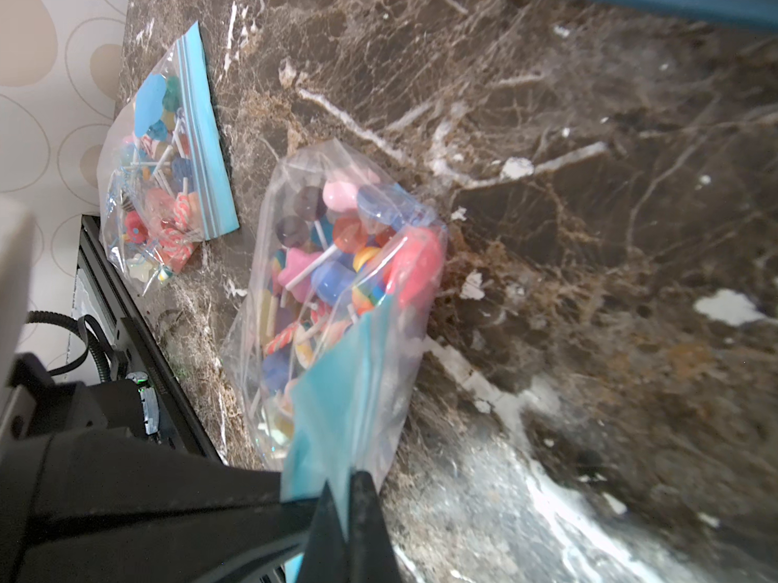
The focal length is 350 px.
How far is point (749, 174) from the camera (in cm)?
8.2
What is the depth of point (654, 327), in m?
0.094
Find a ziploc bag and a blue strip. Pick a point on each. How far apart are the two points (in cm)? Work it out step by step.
Ziploc bag: pixel (168, 208), depth: about 24.7 cm
Blue strip: pixel (216, 186), depth: about 23.0 cm
Difference in the image plane: about 4.1 cm
Depth difference = 24.7 - 23.0 = 1.7 cm
Total distance = sqrt(difference in the image plane^2 + depth difference^2) = sqrt(4.1^2 + 1.7^2) = 4.4 cm
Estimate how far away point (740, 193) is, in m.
0.083
